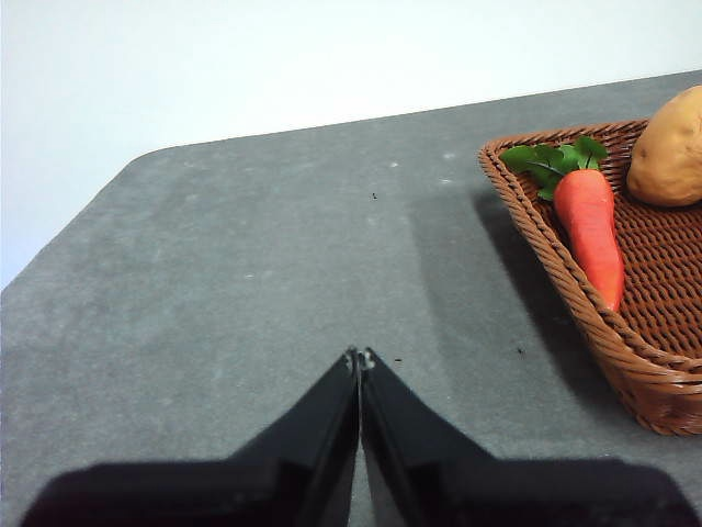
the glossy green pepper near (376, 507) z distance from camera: Not in view
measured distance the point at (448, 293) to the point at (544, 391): 10.4 cm
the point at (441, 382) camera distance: 28.5 cm
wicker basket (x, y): (646, 362)
